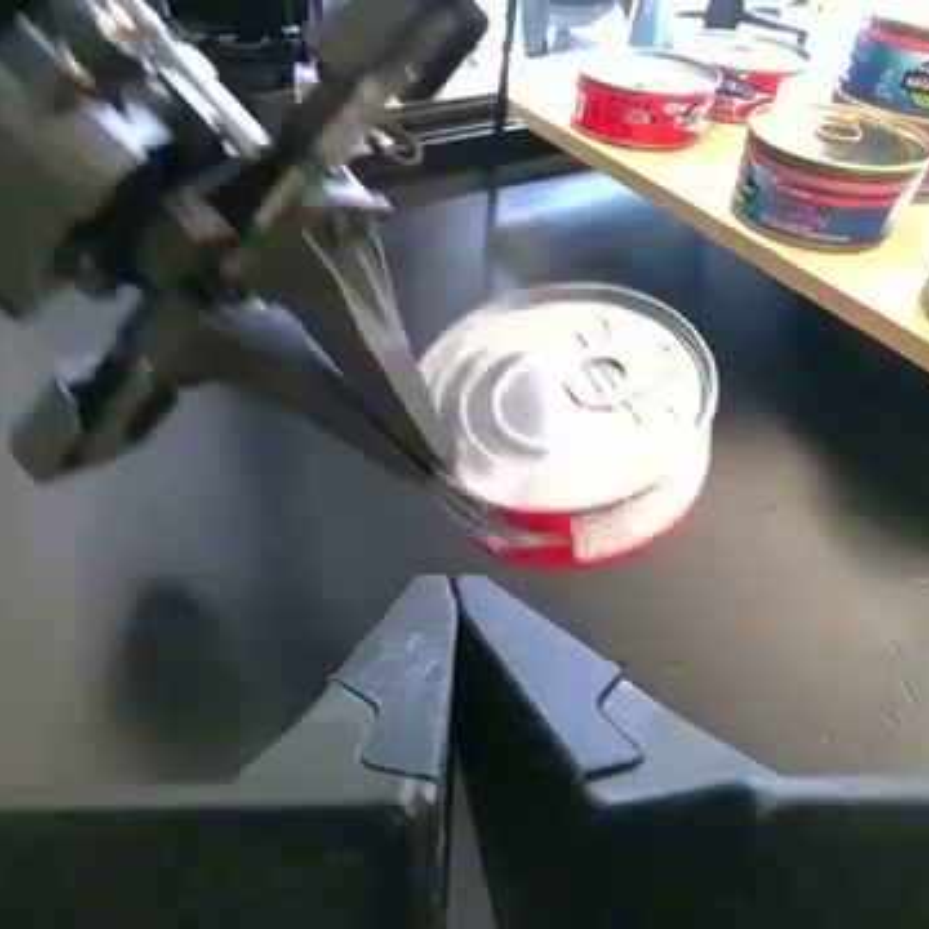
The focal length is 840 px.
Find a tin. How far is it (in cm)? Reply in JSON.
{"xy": [837, 158], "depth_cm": 40.1}
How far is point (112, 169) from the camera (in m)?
0.176
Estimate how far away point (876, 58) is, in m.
0.426
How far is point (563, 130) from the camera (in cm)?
52.4
